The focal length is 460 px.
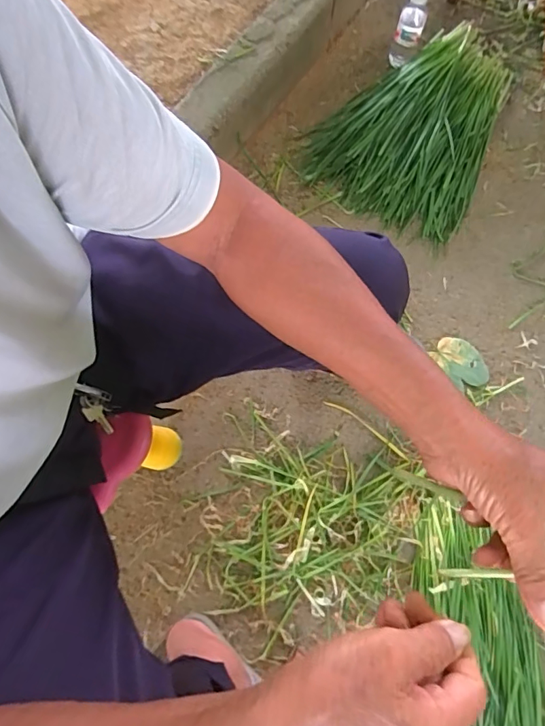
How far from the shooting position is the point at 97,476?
52.4 cm

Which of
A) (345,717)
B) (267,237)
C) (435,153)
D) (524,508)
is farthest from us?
(435,153)

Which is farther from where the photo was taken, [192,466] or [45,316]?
[192,466]

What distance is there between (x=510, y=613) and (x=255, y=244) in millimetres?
748

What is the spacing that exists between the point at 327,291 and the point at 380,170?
0.702m

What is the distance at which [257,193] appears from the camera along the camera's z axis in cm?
34.3

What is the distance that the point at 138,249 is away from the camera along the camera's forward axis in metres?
0.441

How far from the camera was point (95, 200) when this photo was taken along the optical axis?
0.268 metres

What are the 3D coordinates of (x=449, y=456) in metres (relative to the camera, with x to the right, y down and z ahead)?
(0.118, 0.061, 0.311)

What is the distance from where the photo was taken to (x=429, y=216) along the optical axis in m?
0.922

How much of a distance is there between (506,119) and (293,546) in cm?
99.8

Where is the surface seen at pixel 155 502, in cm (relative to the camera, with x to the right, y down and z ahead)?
(-19.9, 23.4, 81.9)

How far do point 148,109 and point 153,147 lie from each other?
2.2 cm

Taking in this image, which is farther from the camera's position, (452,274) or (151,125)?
(452,274)

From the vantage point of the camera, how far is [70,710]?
0.319m

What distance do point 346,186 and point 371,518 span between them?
648mm

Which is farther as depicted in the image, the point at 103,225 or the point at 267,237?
the point at 267,237

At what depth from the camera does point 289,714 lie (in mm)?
270

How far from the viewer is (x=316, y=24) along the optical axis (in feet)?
2.942

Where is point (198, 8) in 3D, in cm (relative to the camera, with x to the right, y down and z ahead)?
(-15.9, -75.8, 91.4)

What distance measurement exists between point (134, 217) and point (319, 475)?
62.4 cm

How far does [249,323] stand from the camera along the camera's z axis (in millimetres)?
411

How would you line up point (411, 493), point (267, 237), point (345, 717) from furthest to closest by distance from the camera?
point (411, 493)
point (267, 237)
point (345, 717)
